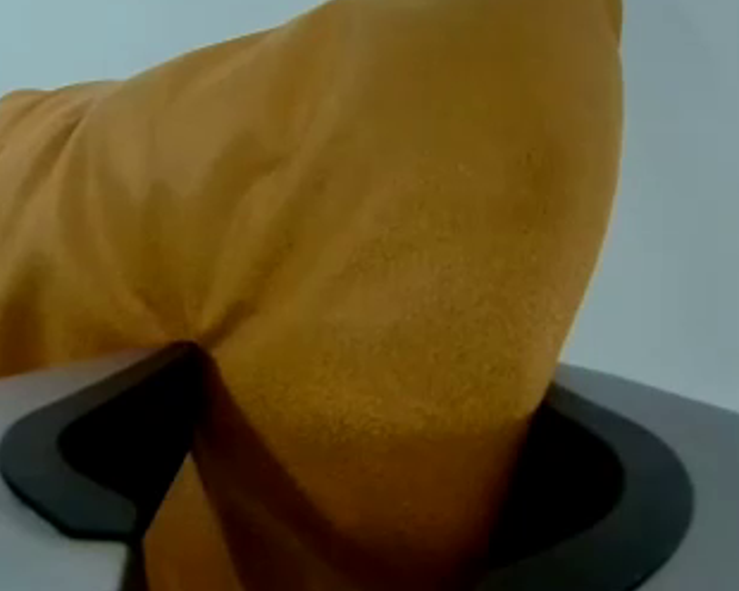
Q1. please estimate depth for the point at x=651, y=356
Use a full sentence.
A1. Along the camera's viewing axis, the point at x=651, y=356 is 32.1 centimetres out.

Q2. Give me the depth of the point at x=110, y=44. Use a full sentence.
A2. The camera's distance to the point at x=110, y=44 comes out to 36.4 centimetres.

Q3. Report the depth difference of the point at x=628, y=327 with respect to the point at x=227, y=194. Use a full sentence.
A3. Depth-wise, the point at x=628, y=327 exceeds the point at x=227, y=194 by 24.1 centimetres.

Q4. Estimate, in the real 3D scene, the distance from the point at x=618, y=313 to the point at x=268, y=392. Use a full sentence.
A4. A string stretched from the point at x=618, y=313 to the point at x=268, y=392 would measure 34.9 centimetres.

Q5. Can you measure the point at x=110, y=44 to the point at x=651, y=356? Use a full sentence.
A5. As the crow flies, the point at x=110, y=44 to the point at x=651, y=356 is 78.7 centimetres.

